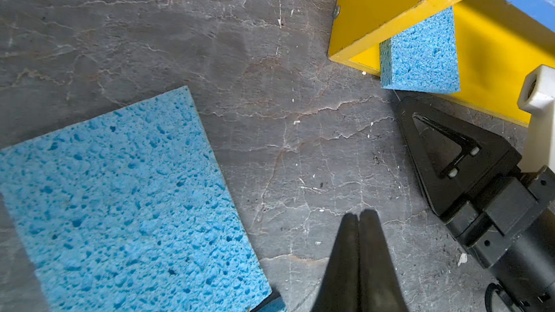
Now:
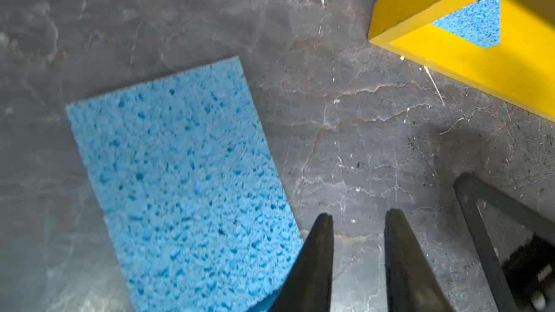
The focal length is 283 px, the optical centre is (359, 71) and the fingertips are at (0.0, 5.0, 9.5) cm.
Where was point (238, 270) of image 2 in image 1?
[191, 310]
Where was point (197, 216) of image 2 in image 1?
[144, 258]
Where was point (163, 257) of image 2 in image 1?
[105, 307]
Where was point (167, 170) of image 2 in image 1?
[109, 212]
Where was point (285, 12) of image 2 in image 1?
[239, 35]
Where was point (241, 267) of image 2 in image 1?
[195, 306]
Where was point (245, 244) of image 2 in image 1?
[198, 282]
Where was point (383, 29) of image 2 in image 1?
[340, 47]
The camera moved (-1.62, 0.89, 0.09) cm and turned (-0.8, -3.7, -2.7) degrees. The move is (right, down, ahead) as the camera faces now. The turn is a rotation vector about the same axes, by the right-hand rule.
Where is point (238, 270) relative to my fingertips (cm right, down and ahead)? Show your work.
In image 1: (191, 310)
Lens distortion: small
Without the rotation = (191, 310) rotated by (0.8, 3.7, 2.7) degrees = (206, 288)
Parallax in x = 206 − 238 = -32 px
Pixels from centre = 206 − 359 = -153 px
Depth = (focal length × move right − pixels from centre × move ahead) / parallax = (283 × (-1.62) − (-153) × 0.09) / (-32) = (-458.46 − (-13.77)) / (-32) = -444.69 / (-32) = 13.9 cm
Right of the camera ≈ -6.0 cm
Down from the camera ≈ 9.2 cm
Offset = (right, down, depth) − fingertips = (-6.0, 9.2, 13.9) − (0.0, 5.0, 9.5) = (-6.0, 4.2, 4.4) cm
Would closing now pinch that exact spot? no
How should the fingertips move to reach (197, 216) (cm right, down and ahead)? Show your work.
In image 1: (144, 258)
Lens distortion: small
Without the rotation = (144, 258) rotated by (0.8, 3.7, 2.7) degrees = (165, 235)
Parallax in x = 165 − 197 = -32 px
Pixels from centre = 165 − 359 = -194 px
Depth = (focal length × move right − pixels from centre × move ahead) / parallax = (283 × (-1.62) − (-194) × 0.09) / (-32) = (-458.46 − (-17.46)) / (-32) = -441 / (-32) = 13.8 cm
Right of the camera ≈ -7.9 cm
Down from the camera ≈ 6.6 cm
Offset = (right, down, depth) − fingertips = (-7.9, 6.6, 13.8) − (0.0, 5.0, 9.5) = (-7.9, 1.6, 4.3) cm
Would closing now pinch that exact spot? no
